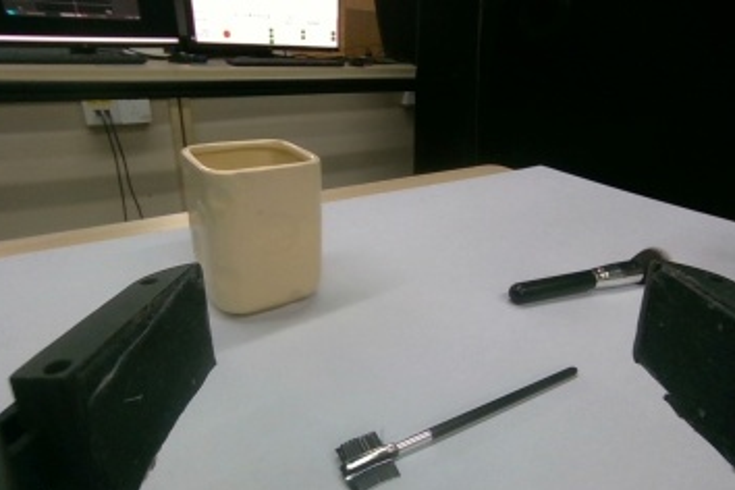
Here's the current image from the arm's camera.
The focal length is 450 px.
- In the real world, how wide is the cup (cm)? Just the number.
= 9.2
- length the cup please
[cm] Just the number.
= 13.1
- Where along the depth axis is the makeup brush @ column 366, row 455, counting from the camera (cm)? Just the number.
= 21.8
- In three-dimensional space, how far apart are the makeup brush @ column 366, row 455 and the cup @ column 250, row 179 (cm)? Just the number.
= 17.4
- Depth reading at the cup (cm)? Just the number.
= 28.1
